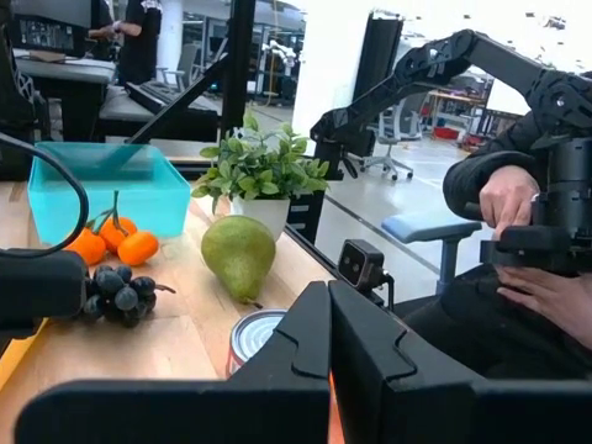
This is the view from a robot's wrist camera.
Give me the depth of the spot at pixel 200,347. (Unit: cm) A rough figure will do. 34 cm
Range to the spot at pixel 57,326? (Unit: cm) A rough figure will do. 33 cm
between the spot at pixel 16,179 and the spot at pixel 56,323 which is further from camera the spot at pixel 16,179
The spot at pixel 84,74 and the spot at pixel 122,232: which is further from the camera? the spot at pixel 84,74
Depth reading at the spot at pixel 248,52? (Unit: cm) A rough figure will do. 72 cm
